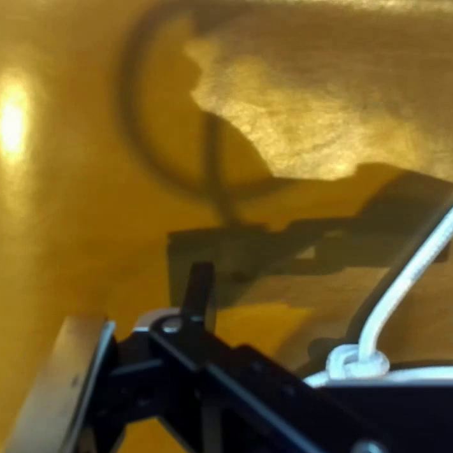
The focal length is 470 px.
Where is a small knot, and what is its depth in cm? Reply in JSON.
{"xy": [346, 367], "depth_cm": 18.0}
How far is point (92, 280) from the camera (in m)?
0.173
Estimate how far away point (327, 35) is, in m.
0.150
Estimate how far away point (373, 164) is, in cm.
16.2
